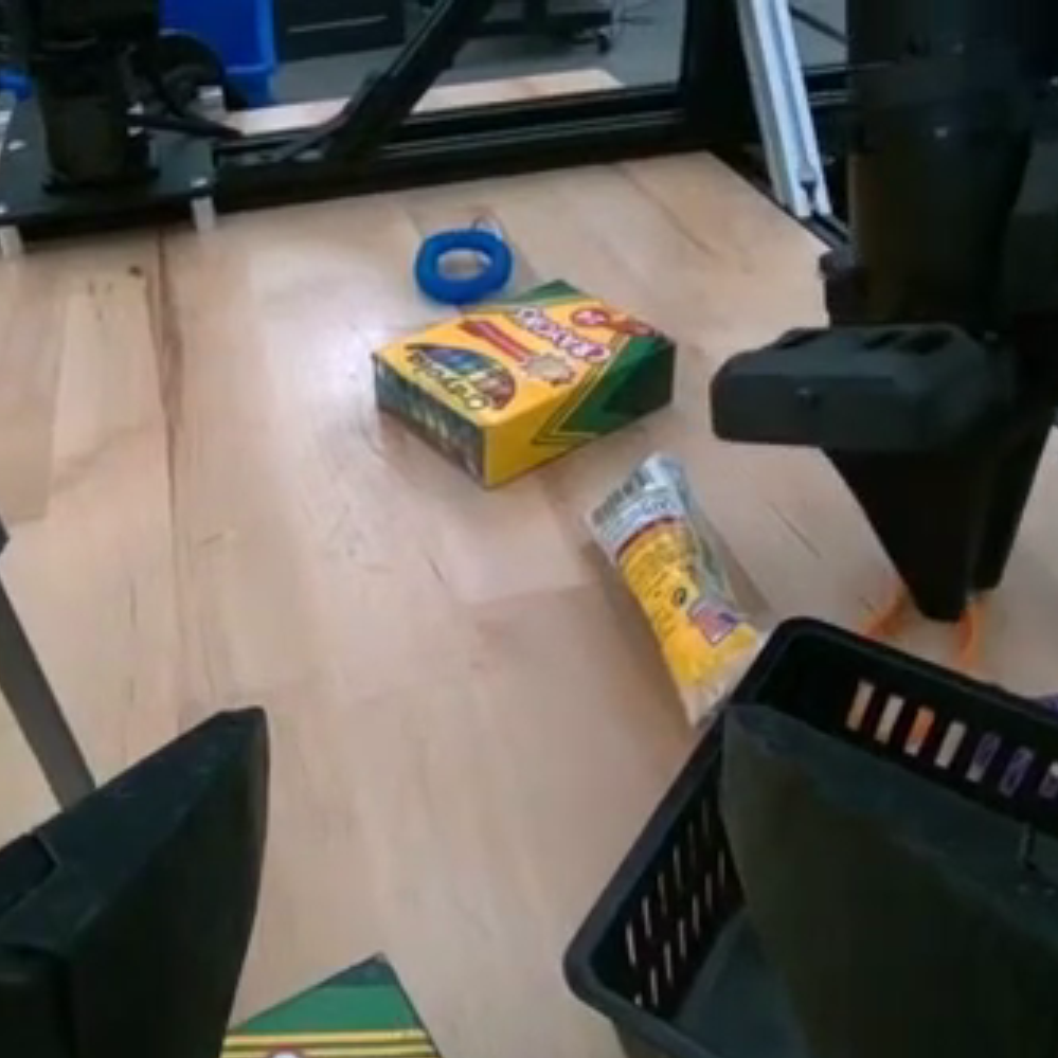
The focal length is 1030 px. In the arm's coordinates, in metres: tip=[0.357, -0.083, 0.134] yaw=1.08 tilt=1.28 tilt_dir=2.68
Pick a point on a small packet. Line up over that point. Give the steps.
Small packet: at (675, 579)
Spot straight below the gripper: below the picture
Offset right in the picture ≈ 0.056 m
Offset up in the picture ≈ 0.163 m
Picture right, in the arm's axes = (cos(yaw), sin(yaw)) = (cos(1.08), sin(1.08)) = (0.471, 0.882)
Picture up, in the arm's axes = (-sin(yaw), cos(yaw)) = (-0.882, 0.471)
Move = offset right × picture right + offset up × picture up = 0.056 × (0.471, 0.882) + 0.163 × (-0.882, 0.471) = (-0.117, 0.126) m
Target = tip + move = (0.357, -0.083) + (-0.117, 0.126) = (0.240, 0.043) m
Length of the move = √((-0.117)² + 0.126²) = 0.172 m
Lined up already (within 0.02 m)? 0.172 ≥ 0.02, so no
